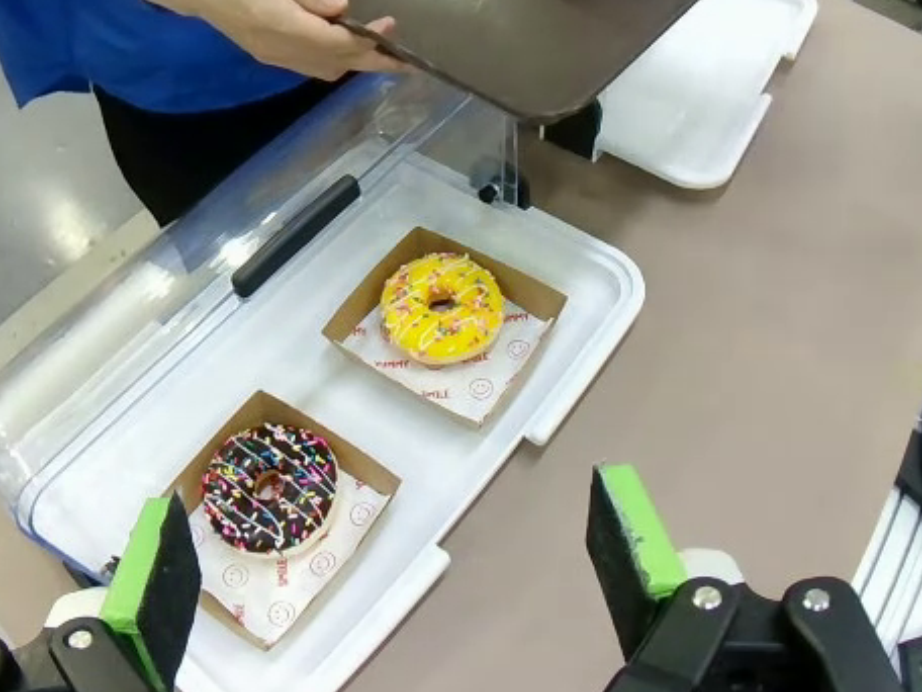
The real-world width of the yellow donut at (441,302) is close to 0.090 meters.
